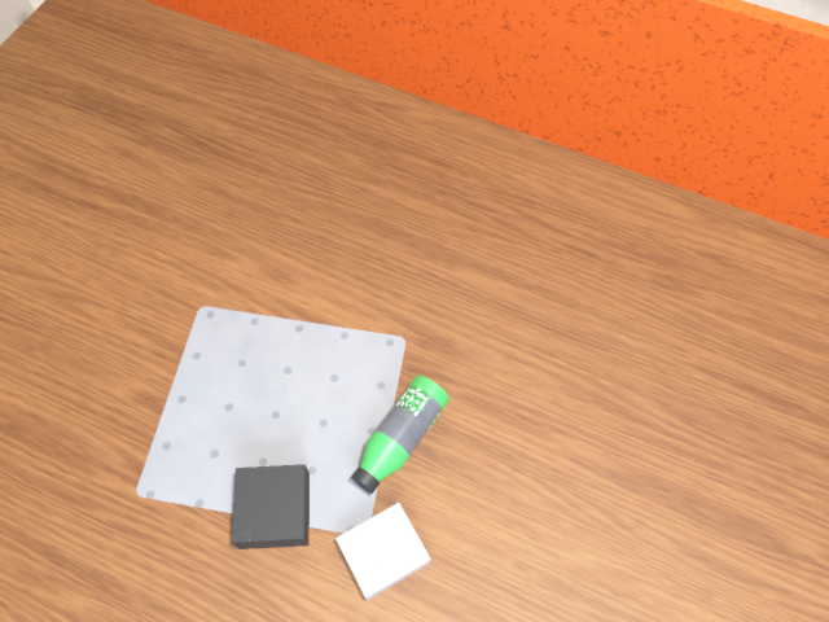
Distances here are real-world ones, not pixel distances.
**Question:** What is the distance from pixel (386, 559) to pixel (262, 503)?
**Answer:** 142 mm.

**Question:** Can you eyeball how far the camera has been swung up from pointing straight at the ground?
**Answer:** 28°.

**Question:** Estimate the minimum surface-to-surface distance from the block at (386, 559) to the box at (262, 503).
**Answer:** 31 mm.

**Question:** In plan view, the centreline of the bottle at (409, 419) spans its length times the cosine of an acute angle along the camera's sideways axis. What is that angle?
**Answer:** 55°.

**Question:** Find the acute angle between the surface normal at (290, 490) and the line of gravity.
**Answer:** 0°.

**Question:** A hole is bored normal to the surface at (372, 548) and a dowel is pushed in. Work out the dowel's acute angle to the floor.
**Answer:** 90°.

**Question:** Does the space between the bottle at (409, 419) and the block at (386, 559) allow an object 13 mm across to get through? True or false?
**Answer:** True.

